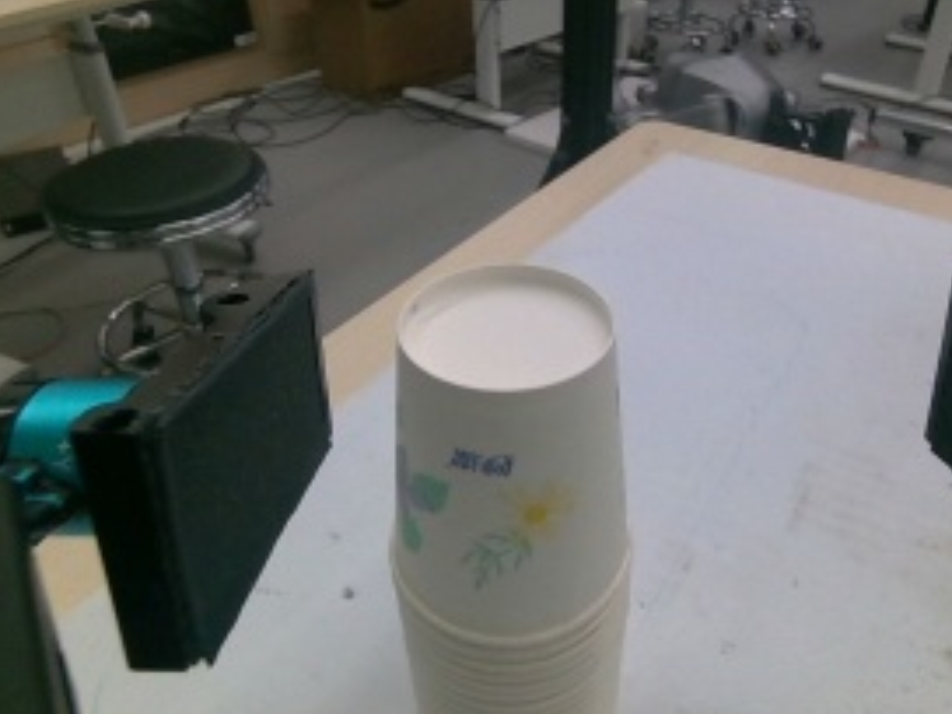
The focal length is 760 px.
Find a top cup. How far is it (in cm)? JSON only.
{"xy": [512, 484], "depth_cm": 17.4}
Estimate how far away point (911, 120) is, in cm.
228.5
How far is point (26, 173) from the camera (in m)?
1.960
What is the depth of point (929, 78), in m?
2.544
